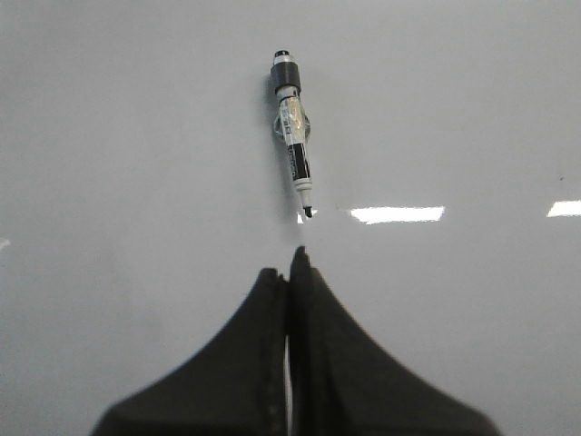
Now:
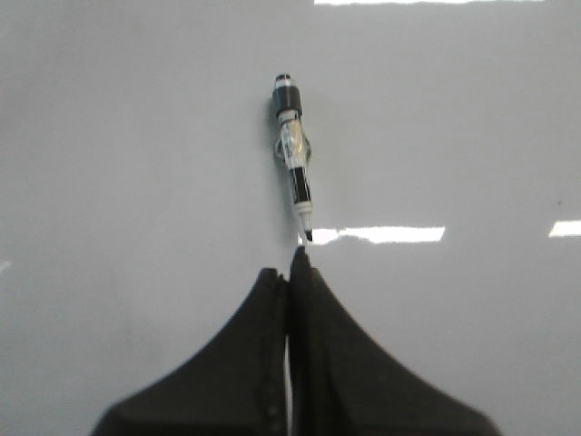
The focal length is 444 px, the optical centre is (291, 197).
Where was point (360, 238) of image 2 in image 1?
[360, 216]
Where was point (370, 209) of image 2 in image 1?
[369, 187]
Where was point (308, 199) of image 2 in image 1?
[307, 175]
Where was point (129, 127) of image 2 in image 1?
[126, 103]
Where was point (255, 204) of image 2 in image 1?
[253, 182]
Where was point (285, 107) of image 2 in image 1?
[284, 84]
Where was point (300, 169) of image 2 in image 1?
[298, 146]
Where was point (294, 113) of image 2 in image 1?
[293, 89]
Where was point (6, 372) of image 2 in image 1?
[6, 348]
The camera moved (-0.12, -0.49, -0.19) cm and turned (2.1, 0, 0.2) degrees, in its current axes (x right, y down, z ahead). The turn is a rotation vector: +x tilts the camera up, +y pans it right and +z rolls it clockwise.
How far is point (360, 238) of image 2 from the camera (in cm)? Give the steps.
Same point in image 1: (360, 216)
Lens distortion: small
Without the rotation = (360, 216) rotated by (-2.1, 0, -0.2) degrees = (360, 232)
Shift in y = 232 − 238 = -6 px, too small to triangulate
Depth ≈ 37.6 cm
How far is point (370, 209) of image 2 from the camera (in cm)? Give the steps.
Same point in image 1: (369, 187)
Lens distortion: small
Without the rotation = (369, 187) rotated by (-2.1, 0, -0.2) degrees = (369, 203)
Shift in y = 203 − 209 = -6 px, too small to triangulate
Depth ≈ 38.1 cm
